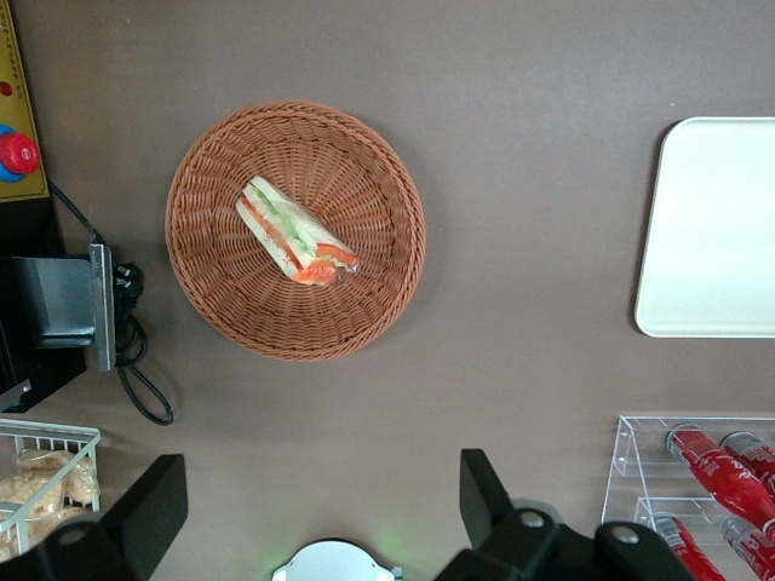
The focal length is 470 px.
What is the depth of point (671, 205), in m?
0.556
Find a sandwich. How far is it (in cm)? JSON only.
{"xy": [293, 234], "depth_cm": 47.3}
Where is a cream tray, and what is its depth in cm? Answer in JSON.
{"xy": [716, 230], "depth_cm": 56.4}
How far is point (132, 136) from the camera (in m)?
0.547
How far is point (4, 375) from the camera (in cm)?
48.7
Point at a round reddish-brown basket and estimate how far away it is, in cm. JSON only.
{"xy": [218, 183], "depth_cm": 54.4}
